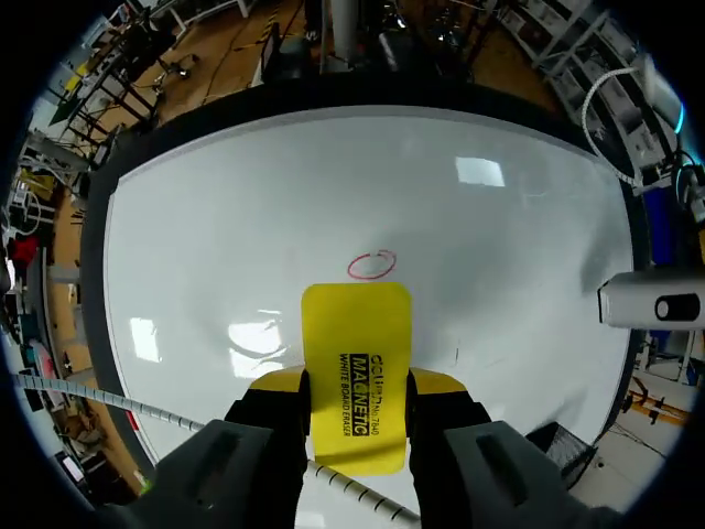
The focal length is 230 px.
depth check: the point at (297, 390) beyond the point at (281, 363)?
nope
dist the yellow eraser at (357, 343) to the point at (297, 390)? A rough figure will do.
32 millimetres
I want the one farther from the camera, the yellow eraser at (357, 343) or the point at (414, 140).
the point at (414, 140)
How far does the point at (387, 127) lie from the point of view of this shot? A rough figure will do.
189 millimetres
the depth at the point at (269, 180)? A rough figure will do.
187 millimetres
